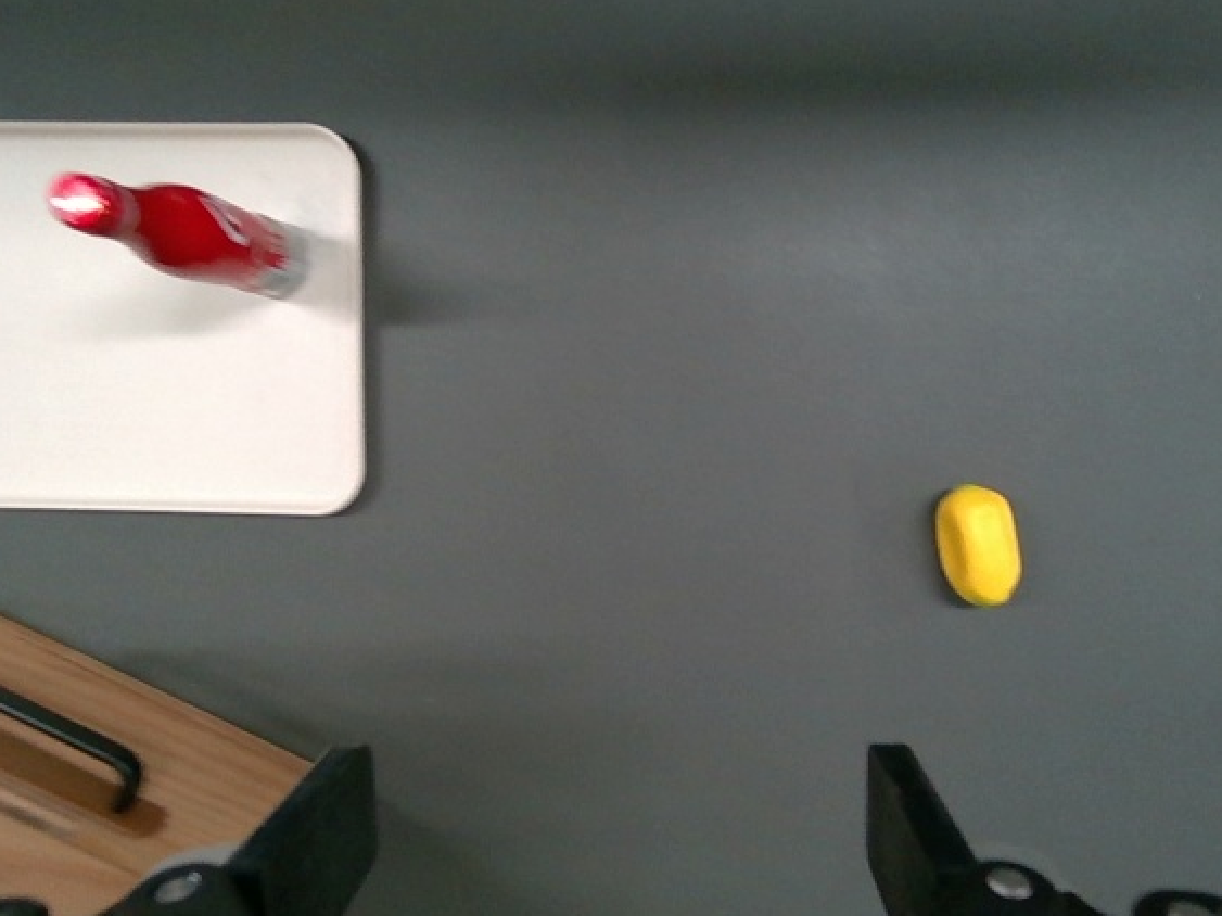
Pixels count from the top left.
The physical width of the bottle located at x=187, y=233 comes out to 2 in.
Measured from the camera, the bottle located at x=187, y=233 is 18 in away.
